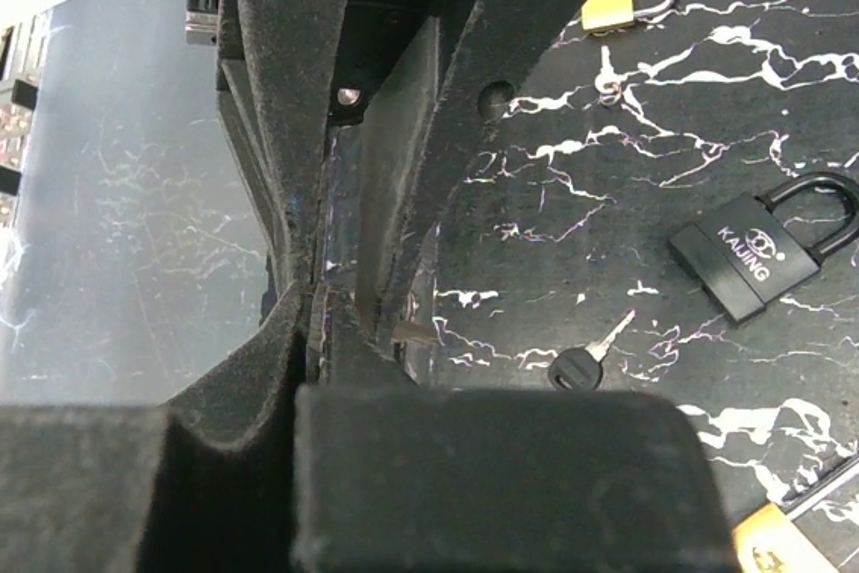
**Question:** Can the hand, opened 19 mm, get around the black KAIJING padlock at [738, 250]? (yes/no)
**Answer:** No

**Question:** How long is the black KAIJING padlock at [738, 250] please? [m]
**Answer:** 0.088

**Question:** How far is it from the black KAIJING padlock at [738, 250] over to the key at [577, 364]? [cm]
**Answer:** 10.7

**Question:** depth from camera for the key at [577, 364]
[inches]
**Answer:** 15.1

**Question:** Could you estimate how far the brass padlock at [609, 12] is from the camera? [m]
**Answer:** 0.418

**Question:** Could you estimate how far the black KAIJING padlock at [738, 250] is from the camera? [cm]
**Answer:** 33.3

